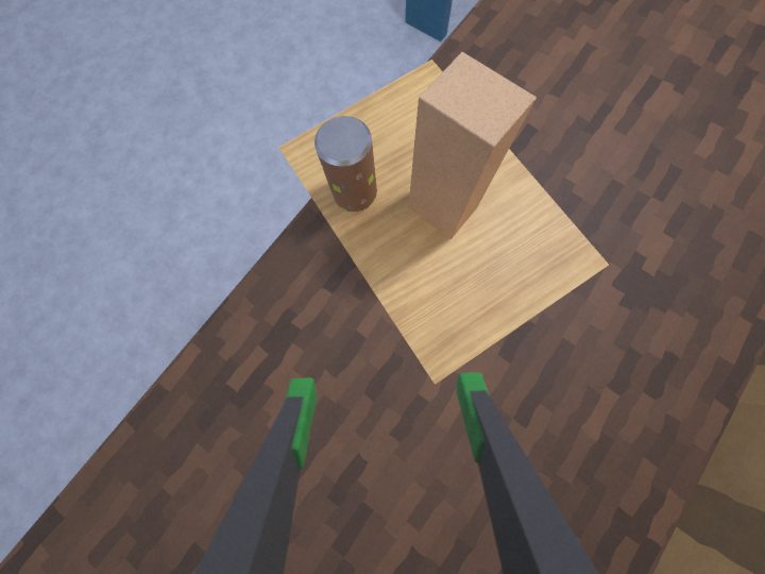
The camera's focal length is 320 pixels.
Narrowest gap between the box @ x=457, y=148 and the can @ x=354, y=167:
5.0 centimeters
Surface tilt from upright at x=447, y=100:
90 deg
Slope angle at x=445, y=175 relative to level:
90 deg
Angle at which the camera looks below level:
77 deg
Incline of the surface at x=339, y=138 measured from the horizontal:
0 deg
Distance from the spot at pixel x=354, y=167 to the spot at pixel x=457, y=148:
12.5 centimeters
